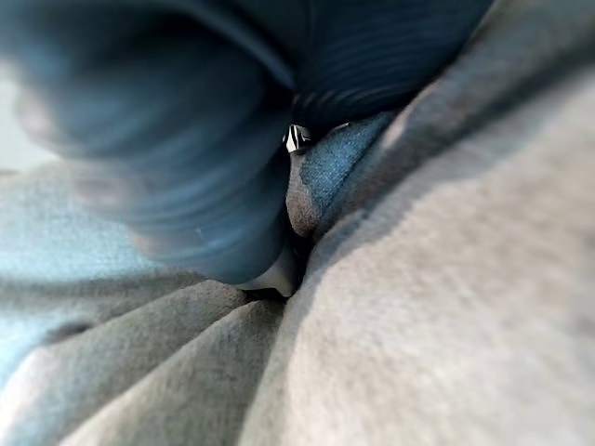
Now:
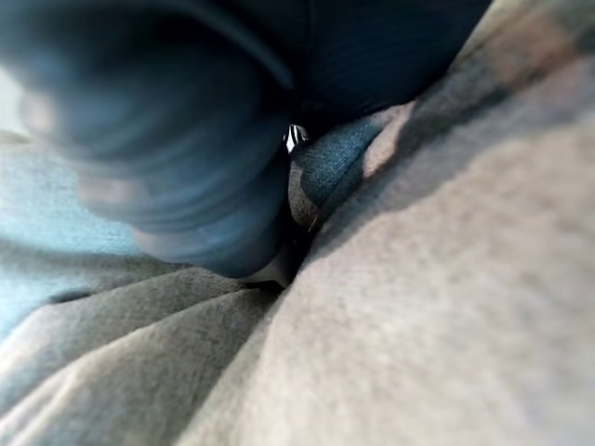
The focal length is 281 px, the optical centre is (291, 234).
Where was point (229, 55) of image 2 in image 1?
on the gripper
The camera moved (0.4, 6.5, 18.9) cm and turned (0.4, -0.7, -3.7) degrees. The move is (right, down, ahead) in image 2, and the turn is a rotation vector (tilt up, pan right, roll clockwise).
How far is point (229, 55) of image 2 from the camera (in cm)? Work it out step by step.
Same point in image 1: it moves with the camera, so can't triangulate
Depth by eye ≈ 4.6 cm
